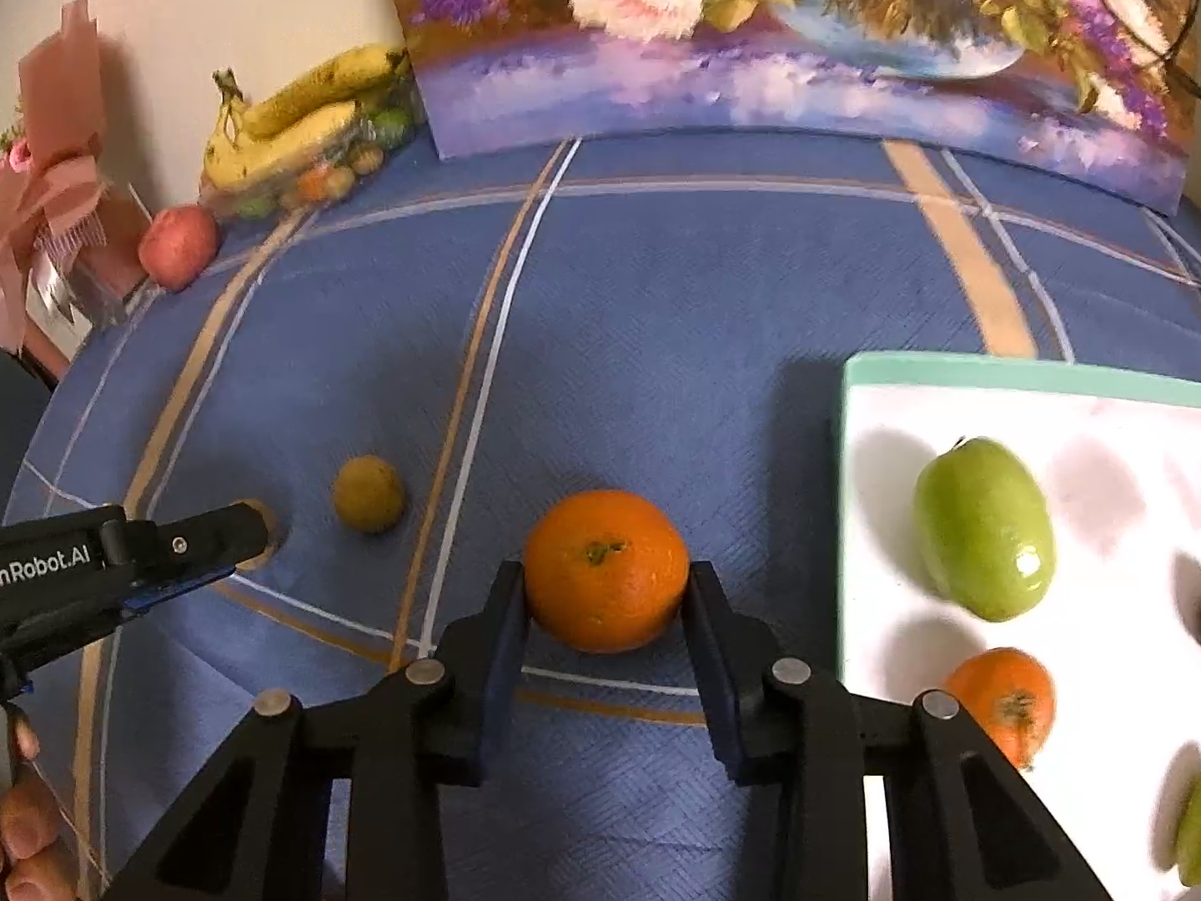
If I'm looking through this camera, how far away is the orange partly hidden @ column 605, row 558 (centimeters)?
10.4
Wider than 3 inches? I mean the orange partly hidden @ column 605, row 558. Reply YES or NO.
NO
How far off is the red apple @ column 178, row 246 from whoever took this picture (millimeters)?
297
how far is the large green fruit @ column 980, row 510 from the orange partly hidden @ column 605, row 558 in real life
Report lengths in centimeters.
9.1
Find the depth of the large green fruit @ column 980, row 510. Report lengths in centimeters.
9.8
